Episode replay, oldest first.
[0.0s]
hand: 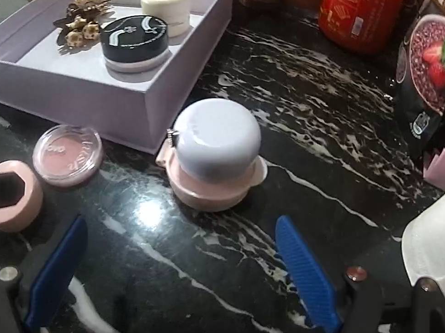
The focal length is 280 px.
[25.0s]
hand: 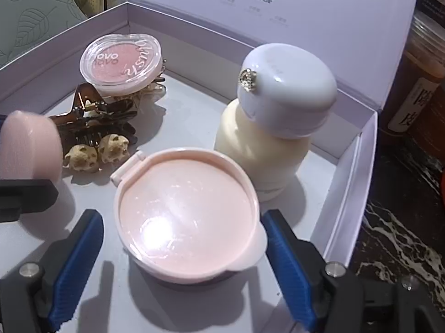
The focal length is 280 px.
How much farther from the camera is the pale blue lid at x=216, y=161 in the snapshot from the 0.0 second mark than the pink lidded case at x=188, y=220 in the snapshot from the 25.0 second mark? 3.6 centimetres
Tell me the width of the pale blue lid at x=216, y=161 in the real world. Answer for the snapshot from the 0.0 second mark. About 4.9 centimetres
